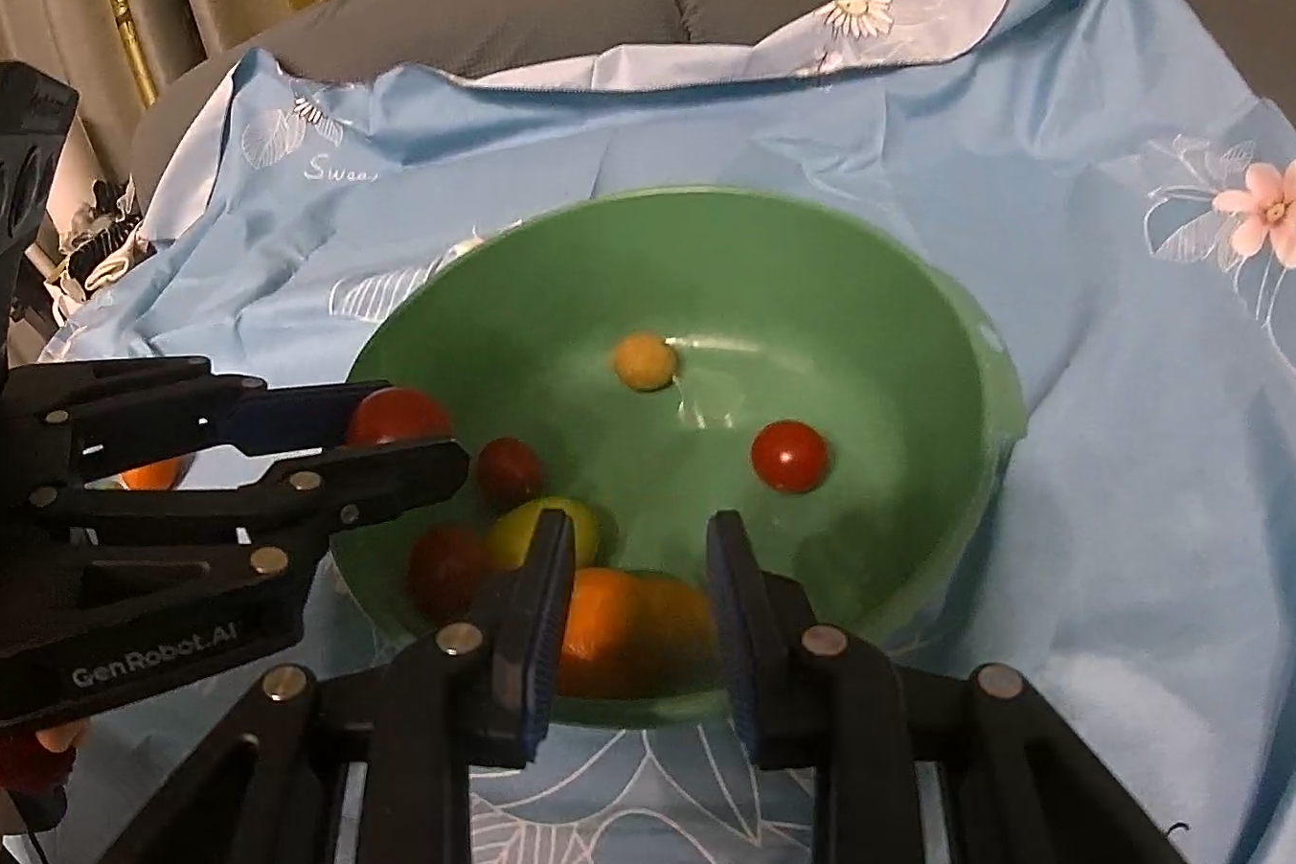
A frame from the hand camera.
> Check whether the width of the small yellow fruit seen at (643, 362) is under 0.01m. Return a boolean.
False
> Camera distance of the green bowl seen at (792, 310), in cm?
Looks like 23.8cm.
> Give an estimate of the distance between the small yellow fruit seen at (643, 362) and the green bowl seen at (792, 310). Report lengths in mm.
It comes to 67mm.
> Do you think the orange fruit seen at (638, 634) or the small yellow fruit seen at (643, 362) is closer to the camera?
The orange fruit, I think.
